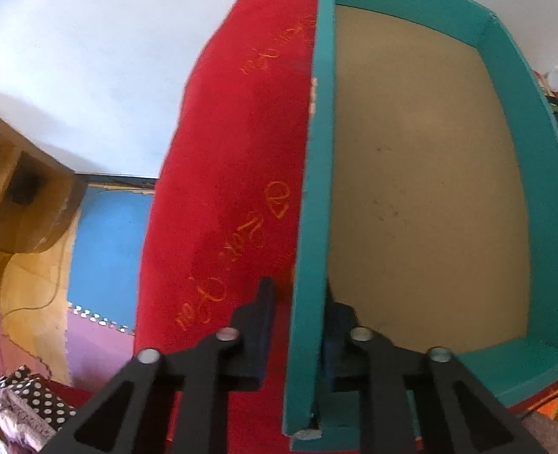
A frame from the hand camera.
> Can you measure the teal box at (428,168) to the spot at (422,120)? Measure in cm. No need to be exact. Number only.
4
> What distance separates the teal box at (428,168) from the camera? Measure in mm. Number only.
151
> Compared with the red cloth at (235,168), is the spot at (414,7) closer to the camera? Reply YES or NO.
NO.
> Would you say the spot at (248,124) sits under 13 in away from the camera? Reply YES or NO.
YES.
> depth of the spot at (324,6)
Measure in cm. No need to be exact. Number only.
12
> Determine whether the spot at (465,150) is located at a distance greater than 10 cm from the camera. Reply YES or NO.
YES.
